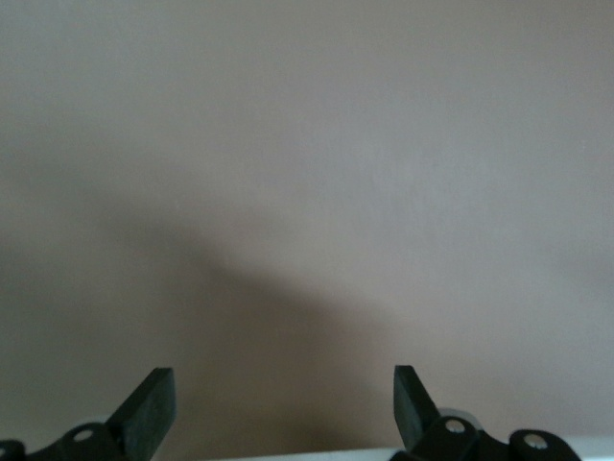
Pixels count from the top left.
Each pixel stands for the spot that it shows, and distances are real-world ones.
What's the length of the vector from the spot at pixel x=305, y=262 to the spot at pixel x=593, y=246?
Answer:
27.1 cm
What's the length of the vector from the spot at pixel x=272, y=152 to the spot at pixel x=476, y=260?
Answer:
20.8 cm
What's the length of the vector from the spot at pixel x=265, y=422 to the spot at pixel x=426, y=327?
Answer:
17.7 cm
Estimate depth: the spot at pixel x=593, y=246.
Answer:
34.6 cm
Check whether the distance from the camera to the spot at pixel x=225, y=352 is below 60 cm.
Answer:
Yes
Camera-to-spot at pixel x=476, y=260 range?
Answer:
34.1 cm
Tell me the distance from the viewpoint to the spot at pixel x=272, y=152.
Answer:
31.5 cm
